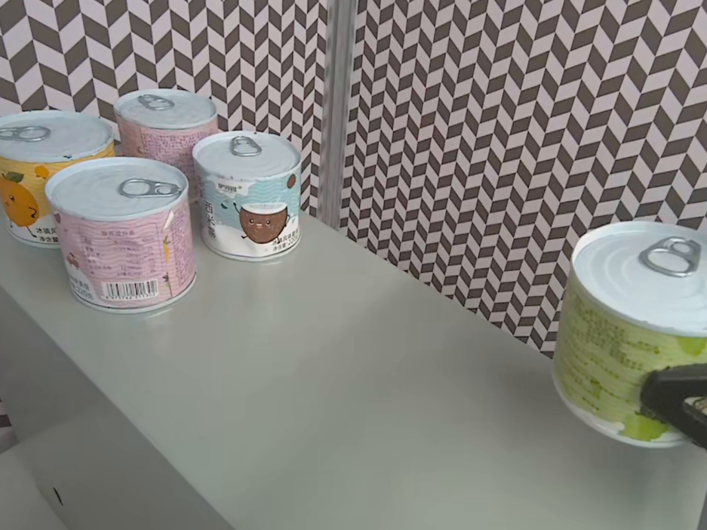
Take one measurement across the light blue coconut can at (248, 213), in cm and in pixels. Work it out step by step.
True span ~ 9.4 cm
Edge pixels: (246, 131), (250, 260)
Apparent span = sqrt((250 - 246)**2 + (260 - 131)**2) = 129 px
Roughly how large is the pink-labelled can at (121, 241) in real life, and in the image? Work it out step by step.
True span ~ 9.4 cm
Edge pixels: (114, 157), (127, 312)
Apparent span = sqrt((127 - 114)**2 + (312 - 157)**2) = 156 px
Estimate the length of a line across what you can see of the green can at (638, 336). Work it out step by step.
True span ~ 10.1 cm
Edge pixels: (592, 425), (694, 231)
Apparent span = sqrt((694 - 592)**2 + (425 - 231)**2) = 219 px
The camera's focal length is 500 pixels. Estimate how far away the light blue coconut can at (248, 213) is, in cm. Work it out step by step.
Distance from the camera = focal length * true span / apparent span = 500 * 9.4 / 129 = 36.4 cm
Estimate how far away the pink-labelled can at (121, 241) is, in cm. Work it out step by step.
Distance from the camera = focal length * true span / apparent span = 500 * 9.4 / 156 = 30.1 cm
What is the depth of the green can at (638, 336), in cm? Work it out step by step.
Distance from the camera = focal length * true span / apparent span = 500 * 10.1 / 219 = 23.1 cm
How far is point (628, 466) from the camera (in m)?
0.283
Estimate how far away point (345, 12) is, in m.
0.795
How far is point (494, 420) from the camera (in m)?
0.293
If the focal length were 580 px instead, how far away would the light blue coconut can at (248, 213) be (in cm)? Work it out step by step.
Distance from the camera = focal length * true span / apparent span = 580 * 9.4 / 129 = 42.3 cm
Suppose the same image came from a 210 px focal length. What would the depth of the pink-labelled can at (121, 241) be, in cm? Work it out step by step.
Distance from the camera = focal length * true span / apparent span = 210 * 9.4 / 156 = 12.7 cm
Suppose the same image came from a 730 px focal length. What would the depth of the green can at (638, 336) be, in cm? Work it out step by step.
Distance from the camera = focal length * true span / apparent span = 730 * 10.1 / 219 = 33.7 cm
